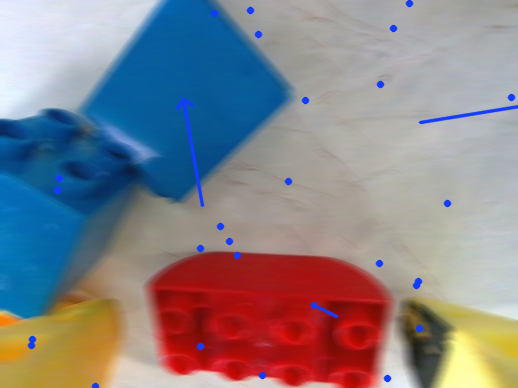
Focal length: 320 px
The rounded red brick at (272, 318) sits 8.4 cm from the camera.
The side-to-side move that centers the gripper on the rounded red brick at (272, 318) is 0.3 cm to the right.
